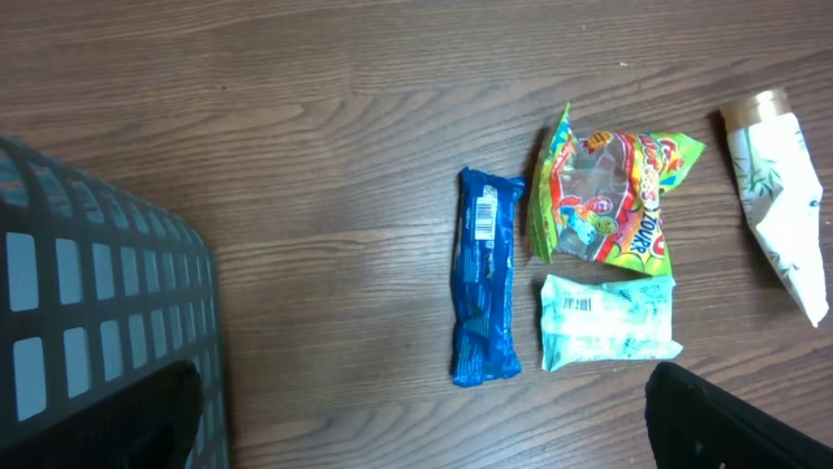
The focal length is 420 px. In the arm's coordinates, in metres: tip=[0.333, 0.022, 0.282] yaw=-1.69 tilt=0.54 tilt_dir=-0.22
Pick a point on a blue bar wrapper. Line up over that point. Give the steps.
Blue bar wrapper: at (487, 362)
Spot straight below the gripper: (396, 299)
Error right in the picture ≈ 0.075 m
Error up in the picture ≈ -0.049 m
Picture right, in the arm's axes = (cos(yaw), sin(yaw)) = (cos(-1.69), sin(-1.69)) = (-0.119, -0.993)
Picture up, in the arm's axes = (-sin(yaw), cos(yaw)) = (0.993, -0.119)
Move = error right × picture right + error up × picture up = 0.075 × (-0.119, -0.993) + (-0.049) × (0.993, -0.119) = (-0.058, -0.069) m
Target = tip + move = (0.333, 0.022) + (-0.058, -0.069) = (0.275, -0.047) m
Length of the move = √((-0.058)² + (-0.069)²) = 0.090 m
Lined up before moving (within 0.02 m)? 0.090 ≥ 0.02, so no
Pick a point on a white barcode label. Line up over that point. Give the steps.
White barcode label: at (487, 202)
Spot straight below the gripper: (396, 299)
Error right in the picture ≈ 0.075 m
Error up in the picture ≈ 0.085 m
Picture right, in the arm's axes = (cos(yaw), sin(yaw)) = (cos(-1.69), sin(-1.69)) = (-0.119, -0.993)
Picture up, in the arm's axes = (-sin(yaw), cos(yaw)) = (0.993, -0.119)
Move = error right × picture right + error up × picture up = 0.075 × (-0.119, -0.993) + 0.085 × (0.993, -0.119) = (0.075, -0.085) m
Target = tip + move = (0.333, 0.022) + (0.075, -0.085) = (0.408, -0.063) m
Length of the move = √(0.075² + (-0.085)²) = 0.113 m
Lined up before moving (within 0.02 m)? 0.113 ≥ 0.02, so no
